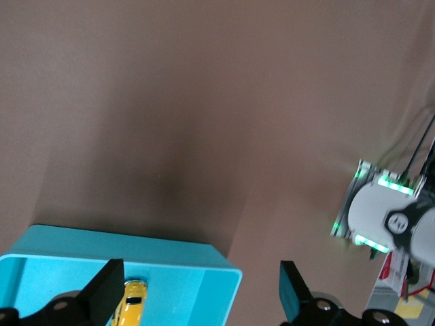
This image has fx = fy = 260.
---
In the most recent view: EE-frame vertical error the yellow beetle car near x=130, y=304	19.1 cm down
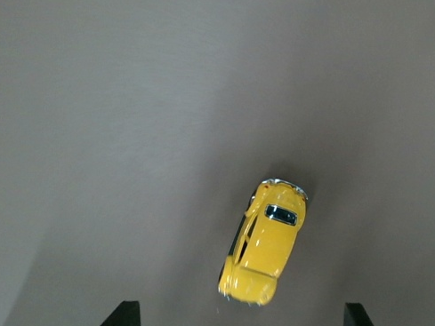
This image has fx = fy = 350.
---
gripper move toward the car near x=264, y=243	1.0 cm right, 0.6 cm up, 9.6 cm forward
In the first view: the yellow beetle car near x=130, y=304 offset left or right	13.7 cm left
